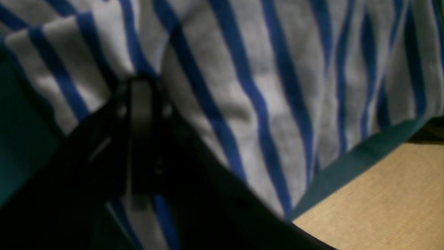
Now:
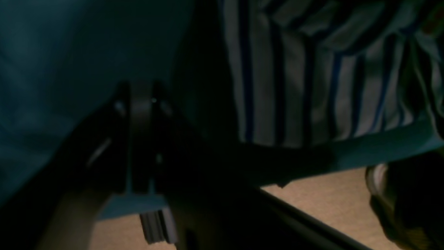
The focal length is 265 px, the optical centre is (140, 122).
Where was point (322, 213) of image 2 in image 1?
hidden
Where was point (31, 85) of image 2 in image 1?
out of view
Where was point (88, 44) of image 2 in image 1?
out of view
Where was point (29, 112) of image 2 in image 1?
out of view
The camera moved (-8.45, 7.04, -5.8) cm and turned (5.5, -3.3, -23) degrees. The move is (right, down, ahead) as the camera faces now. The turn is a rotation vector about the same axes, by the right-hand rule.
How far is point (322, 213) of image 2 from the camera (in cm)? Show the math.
In image 1: hidden, so can't triangulate
Depth by eye ~ 97.0 cm
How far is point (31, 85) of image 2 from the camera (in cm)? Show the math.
In image 1: out of view, so can't triangulate
Depth by eye ~ 19.2 cm
